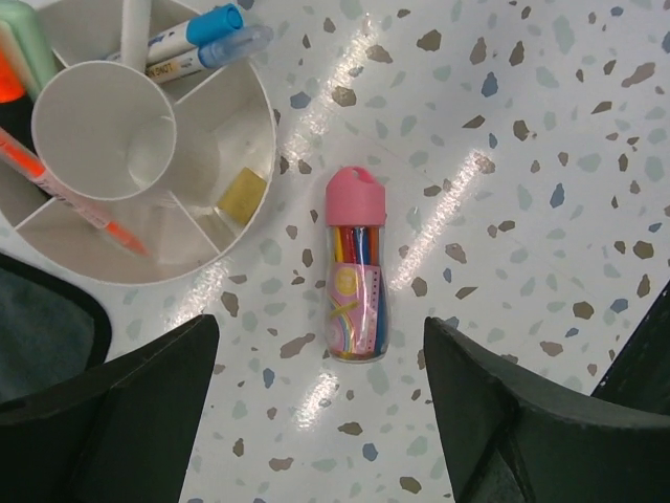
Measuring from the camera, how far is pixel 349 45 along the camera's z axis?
0.301 meters

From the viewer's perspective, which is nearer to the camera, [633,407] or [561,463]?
[561,463]

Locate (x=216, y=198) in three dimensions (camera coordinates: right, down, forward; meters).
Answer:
(-0.084, -0.038, 0.274)

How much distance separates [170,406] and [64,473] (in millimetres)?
40

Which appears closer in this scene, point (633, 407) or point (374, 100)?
point (374, 100)

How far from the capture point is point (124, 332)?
0.306 meters

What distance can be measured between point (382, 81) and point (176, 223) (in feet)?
0.597

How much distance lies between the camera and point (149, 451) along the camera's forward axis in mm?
93

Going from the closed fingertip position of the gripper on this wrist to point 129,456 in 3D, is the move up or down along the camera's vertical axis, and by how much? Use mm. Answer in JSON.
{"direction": "down", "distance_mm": 17}

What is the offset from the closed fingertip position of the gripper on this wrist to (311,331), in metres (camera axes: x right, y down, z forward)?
(-0.015, 0.035, 0.170)

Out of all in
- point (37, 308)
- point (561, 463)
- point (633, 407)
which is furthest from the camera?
point (633, 407)

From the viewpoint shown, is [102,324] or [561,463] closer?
[561,463]

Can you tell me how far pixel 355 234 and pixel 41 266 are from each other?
9.14 inches

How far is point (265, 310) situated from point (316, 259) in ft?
0.183

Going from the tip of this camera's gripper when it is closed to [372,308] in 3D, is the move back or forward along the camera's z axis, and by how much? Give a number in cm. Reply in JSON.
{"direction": "forward", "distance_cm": 12.7}

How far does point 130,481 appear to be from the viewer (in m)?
0.084

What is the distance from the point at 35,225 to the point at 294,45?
0.676 feet

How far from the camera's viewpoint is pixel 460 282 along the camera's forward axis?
1.064ft

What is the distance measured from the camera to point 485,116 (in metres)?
0.314

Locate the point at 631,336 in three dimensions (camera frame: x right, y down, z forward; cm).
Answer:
(24.6, 7.0, 34.2)

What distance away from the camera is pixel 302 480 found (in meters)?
0.328

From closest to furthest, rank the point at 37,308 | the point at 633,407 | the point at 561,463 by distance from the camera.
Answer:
1. the point at 561,463
2. the point at 37,308
3. the point at 633,407

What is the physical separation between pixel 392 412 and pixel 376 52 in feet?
0.917

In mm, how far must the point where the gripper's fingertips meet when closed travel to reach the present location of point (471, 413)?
67

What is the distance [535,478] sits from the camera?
0.066 meters

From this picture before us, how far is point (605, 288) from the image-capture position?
0.335 meters

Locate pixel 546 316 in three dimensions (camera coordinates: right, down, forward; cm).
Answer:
(16.9, 5.1, 33.3)
